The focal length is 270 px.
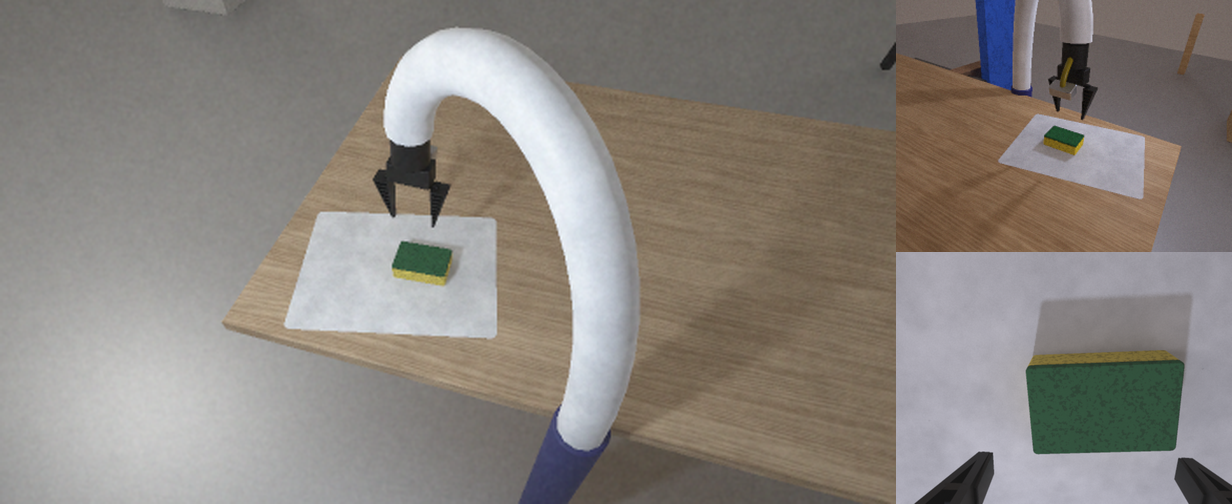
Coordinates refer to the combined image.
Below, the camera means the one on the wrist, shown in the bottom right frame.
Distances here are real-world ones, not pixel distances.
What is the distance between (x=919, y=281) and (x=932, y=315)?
25mm

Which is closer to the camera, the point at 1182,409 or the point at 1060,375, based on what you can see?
the point at 1060,375

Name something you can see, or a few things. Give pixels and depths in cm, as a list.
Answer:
- sponge (1104, 401): 18.5 cm

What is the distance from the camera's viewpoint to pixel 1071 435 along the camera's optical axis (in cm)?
19.4

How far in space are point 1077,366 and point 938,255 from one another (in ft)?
0.41

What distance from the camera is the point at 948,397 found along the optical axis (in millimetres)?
224

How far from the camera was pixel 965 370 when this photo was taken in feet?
0.71

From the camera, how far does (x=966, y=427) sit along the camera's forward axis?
23.4 cm

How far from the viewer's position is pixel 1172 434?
0.19 m

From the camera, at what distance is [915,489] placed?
0.26 meters

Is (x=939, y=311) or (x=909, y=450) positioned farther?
(x=909, y=450)

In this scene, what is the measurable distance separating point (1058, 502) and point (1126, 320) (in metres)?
0.18

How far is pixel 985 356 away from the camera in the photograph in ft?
0.70

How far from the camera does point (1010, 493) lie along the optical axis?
10.07 inches

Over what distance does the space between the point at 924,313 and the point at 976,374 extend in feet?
0.20

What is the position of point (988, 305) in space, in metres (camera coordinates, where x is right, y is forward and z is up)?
(-0.056, 0.199, 0.054)

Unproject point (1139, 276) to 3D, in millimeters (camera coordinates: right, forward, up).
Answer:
(54, 191, 72)

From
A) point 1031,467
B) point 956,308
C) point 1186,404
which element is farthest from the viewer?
point 1031,467
